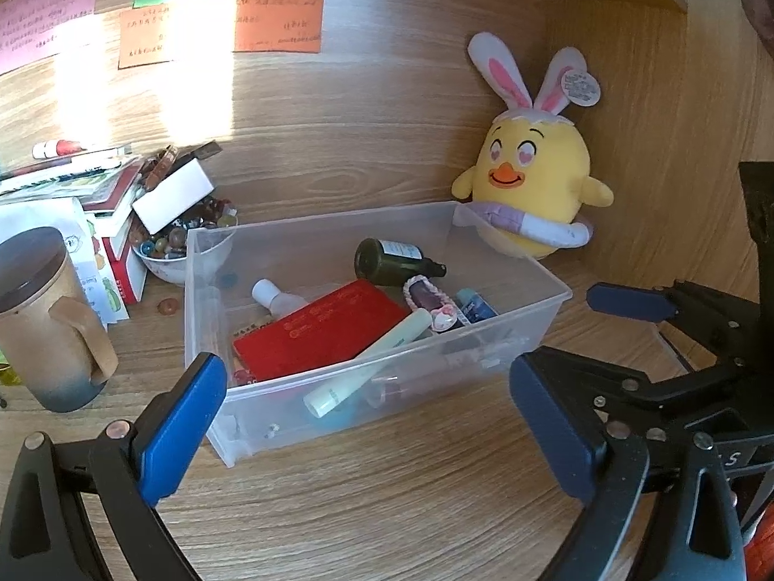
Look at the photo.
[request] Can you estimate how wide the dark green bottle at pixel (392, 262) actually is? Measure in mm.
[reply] 40
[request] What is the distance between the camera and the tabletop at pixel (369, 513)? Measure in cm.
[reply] 15.8
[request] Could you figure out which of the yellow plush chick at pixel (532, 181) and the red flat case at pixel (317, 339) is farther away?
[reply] yellow plush chick
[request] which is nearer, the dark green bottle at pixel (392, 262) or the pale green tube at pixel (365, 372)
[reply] pale green tube
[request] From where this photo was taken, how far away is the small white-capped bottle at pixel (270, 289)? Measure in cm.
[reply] 28.4
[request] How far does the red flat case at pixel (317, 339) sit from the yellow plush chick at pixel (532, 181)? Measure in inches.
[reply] 10.5
